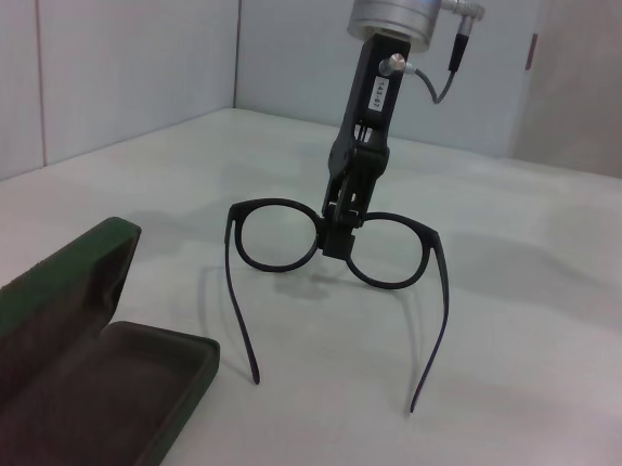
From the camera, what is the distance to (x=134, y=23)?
2.279ft

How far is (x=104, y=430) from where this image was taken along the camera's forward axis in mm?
289

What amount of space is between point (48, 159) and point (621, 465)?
525mm

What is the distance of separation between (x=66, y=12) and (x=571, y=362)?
50.8 cm

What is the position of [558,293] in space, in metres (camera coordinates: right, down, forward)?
(0.183, 0.045, 0.498)

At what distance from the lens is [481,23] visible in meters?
0.809

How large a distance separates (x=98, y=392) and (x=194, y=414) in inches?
1.86

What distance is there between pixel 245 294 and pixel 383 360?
0.108 metres

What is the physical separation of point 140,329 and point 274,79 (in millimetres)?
621

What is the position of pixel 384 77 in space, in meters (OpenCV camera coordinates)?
(0.043, -0.092, 0.393)

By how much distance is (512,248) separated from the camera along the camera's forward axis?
0.569 m

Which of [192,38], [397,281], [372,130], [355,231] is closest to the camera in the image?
[372,130]

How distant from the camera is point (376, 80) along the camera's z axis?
1.291ft

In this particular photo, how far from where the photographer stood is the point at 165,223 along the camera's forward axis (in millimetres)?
535

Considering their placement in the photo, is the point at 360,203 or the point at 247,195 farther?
the point at 247,195

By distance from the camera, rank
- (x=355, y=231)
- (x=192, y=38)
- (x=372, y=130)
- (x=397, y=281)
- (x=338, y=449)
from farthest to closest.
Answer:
1. (x=192, y=38)
2. (x=355, y=231)
3. (x=397, y=281)
4. (x=372, y=130)
5. (x=338, y=449)

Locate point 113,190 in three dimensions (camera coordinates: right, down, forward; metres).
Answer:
(-0.177, -0.038, 0.589)

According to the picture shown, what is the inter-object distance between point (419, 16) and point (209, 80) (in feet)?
1.742

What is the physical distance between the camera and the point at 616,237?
61.9cm

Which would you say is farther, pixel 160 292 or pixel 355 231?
pixel 355 231

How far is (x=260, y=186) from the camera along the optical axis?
0.647 metres

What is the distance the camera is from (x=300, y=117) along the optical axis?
3.016ft

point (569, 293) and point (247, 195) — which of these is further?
point (247, 195)
